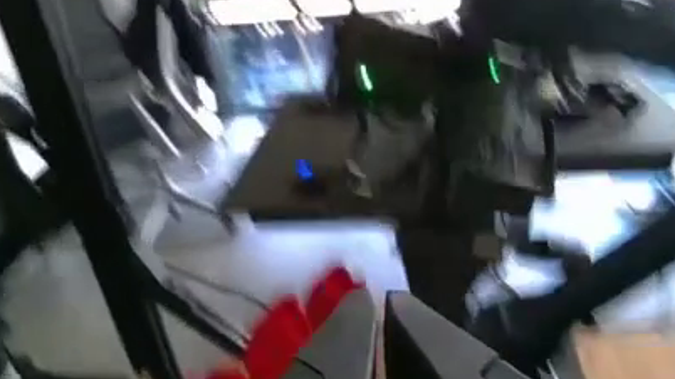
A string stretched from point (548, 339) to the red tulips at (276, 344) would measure 31 cm.
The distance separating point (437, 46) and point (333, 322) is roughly 31 cm.
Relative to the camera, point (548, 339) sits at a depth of 46 cm.
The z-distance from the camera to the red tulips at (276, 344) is 24 cm.
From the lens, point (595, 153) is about 80 cm away.
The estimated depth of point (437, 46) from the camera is 36 cm.
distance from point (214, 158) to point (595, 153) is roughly 235 cm
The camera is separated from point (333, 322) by 9 cm.
